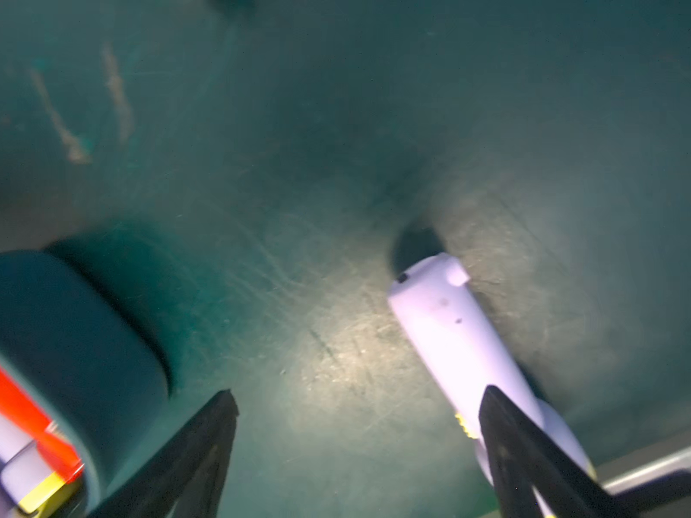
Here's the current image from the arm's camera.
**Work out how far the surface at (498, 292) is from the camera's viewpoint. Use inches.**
6.2 in from the camera.

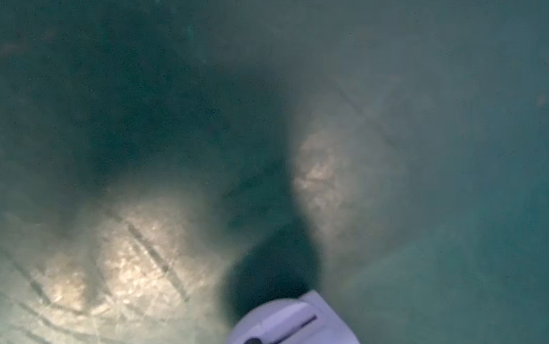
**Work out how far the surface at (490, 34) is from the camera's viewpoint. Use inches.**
4.2 in from the camera.

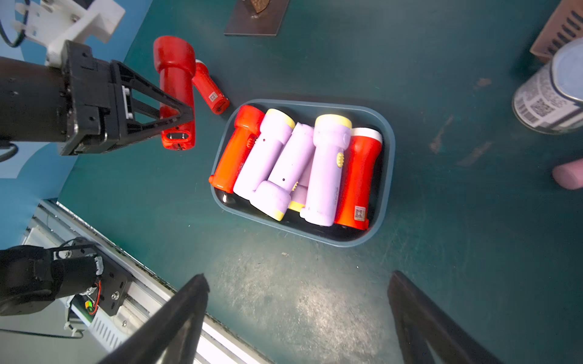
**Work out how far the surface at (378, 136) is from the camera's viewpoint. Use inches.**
10.0 in from the camera.

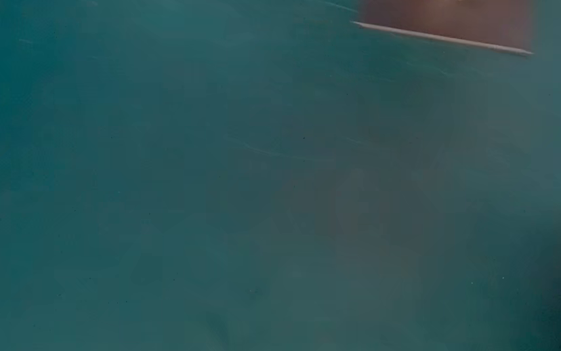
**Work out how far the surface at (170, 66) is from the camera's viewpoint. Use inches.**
14.2 in from the camera.

